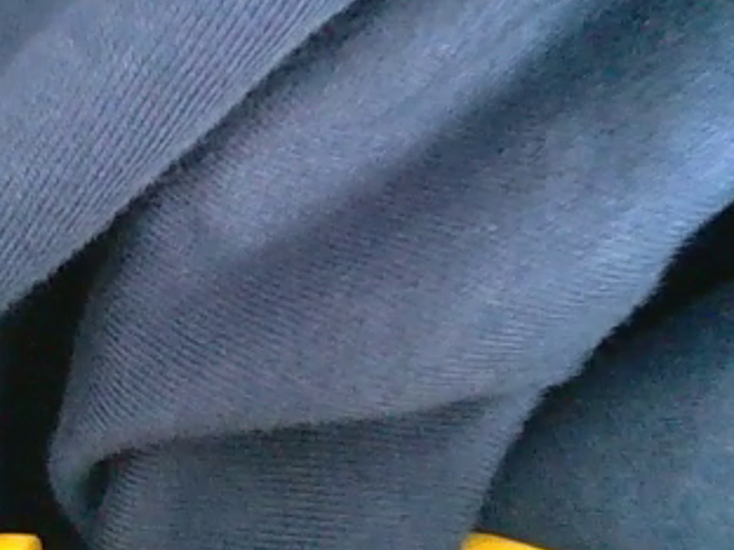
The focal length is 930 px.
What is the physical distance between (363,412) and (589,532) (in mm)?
25

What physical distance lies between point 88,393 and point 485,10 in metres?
0.047

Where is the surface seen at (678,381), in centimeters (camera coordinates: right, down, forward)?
(2.7, 0.9, 8.7)

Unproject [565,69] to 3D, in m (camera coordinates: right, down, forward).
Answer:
(0.016, -0.016, 0.076)

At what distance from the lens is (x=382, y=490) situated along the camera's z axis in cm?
8.4

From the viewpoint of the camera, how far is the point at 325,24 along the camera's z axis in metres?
0.071

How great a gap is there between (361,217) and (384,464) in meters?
0.023

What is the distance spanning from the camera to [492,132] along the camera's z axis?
0.076 m

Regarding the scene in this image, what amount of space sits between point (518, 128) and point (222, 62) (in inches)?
0.97

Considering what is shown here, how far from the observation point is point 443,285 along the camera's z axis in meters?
0.076

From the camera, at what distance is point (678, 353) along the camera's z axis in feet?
0.290

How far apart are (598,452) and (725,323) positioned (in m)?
0.016

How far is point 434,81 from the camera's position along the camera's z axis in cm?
7.2

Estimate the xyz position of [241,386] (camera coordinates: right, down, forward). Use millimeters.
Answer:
(-11, 10, 79)

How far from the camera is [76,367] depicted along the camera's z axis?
8.4 cm

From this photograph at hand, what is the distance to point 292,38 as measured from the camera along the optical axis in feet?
0.225

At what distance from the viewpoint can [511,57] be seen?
2.89 inches

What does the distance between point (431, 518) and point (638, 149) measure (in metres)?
0.036
